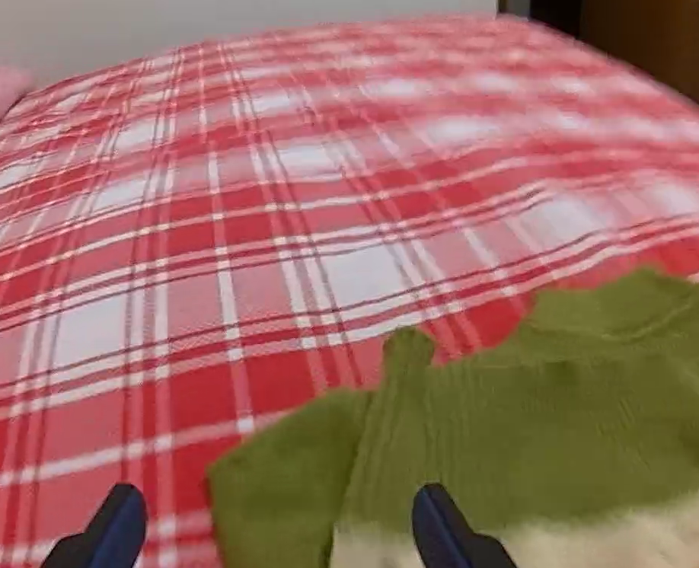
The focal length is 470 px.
Prompt: Does the camera see pixel x=132, y=253 at a greater distance than pixel x=74, y=515? Answer yes or no.
Response: yes

Prompt: Compared to pixel x=505, y=403, how much farther from the lens is pixel x=292, y=334?
Response: Depth difference is 0.04 meters.

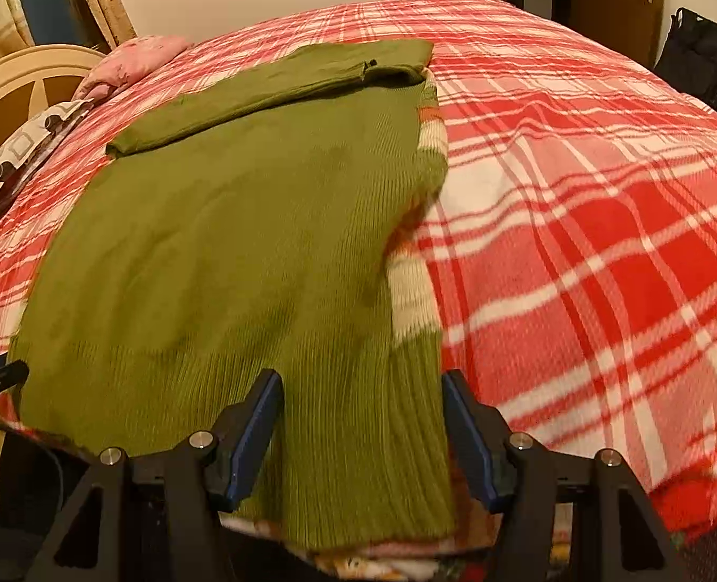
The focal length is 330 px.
Prompt: Does the camera see pixel x=489, y=452 at a greater distance than pixel x=179, y=277? Answer yes or no.
Response: no

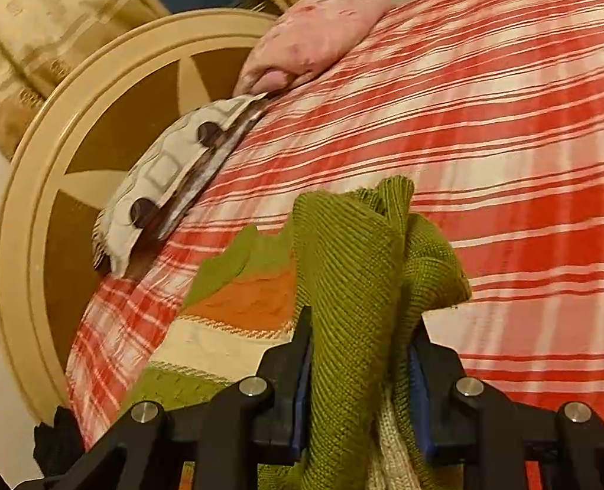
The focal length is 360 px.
Prompt: Does the camera see pixel x=528, y=219 at a greater distance than pixel x=209, y=46? Answer yes or no.
Response: no

